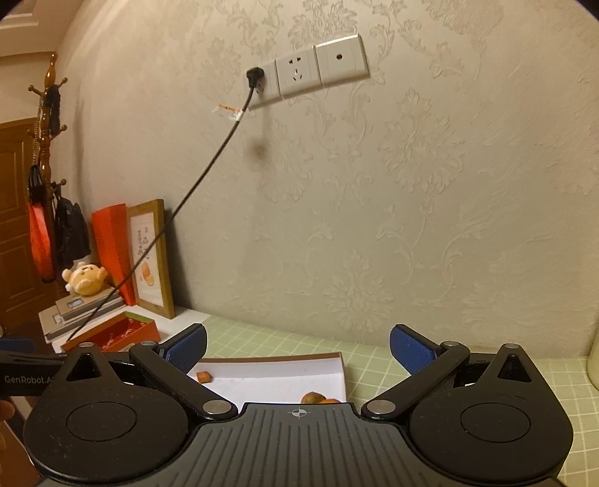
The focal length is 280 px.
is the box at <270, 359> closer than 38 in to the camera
Yes
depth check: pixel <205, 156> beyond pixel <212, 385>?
Yes
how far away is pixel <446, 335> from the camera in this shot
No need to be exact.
18 in
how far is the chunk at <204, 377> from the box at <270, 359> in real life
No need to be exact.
5 in
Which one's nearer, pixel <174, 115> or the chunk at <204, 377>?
The chunk at <204, 377>
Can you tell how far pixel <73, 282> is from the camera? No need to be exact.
31 in
